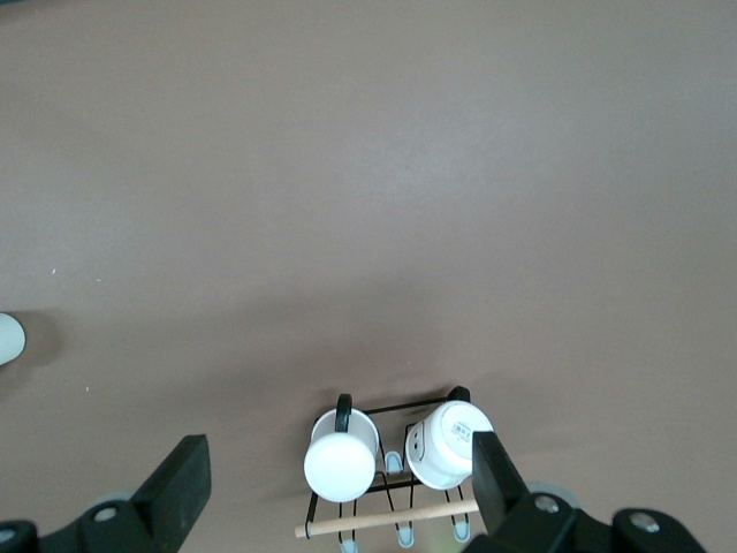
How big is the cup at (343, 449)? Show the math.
Real span ~ 12.2 cm
Opposite edges: (330, 501), (355, 409)
Apparent span = sqrt((355 - 330)**2 + (501 - 409)**2) = 95 px
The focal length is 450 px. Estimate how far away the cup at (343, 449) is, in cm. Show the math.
Depth = focal length * real span / apparent span = 450 * 12.2 / 95 = 57.8 cm
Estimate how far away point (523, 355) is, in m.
0.67
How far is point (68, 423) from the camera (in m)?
0.69
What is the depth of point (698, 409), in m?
0.68
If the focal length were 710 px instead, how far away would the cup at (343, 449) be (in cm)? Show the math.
Depth = focal length * real span / apparent span = 710 * 12.2 / 95 = 91.2 cm
